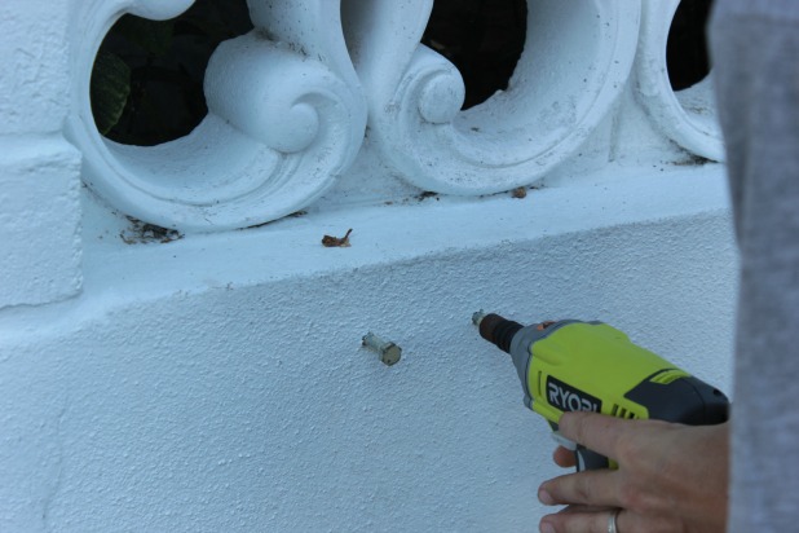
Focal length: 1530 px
**Question:** What's the additional depth of point column 493, row 294 compared with point column 746, row 443?
**Answer:** 527 mm.

**Question:** What's the additional depth of the cordless drill at column 599, row 377 compared with point column 751, row 361?
**Answer:** 384 mm.

**Question:** Point column 797, row 23 is how far from the camera?
**Answer:** 749 mm.

**Question:** The cordless drill at column 599, row 377 is how far from point column 751, row 361?
**Answer:** 386 mm.

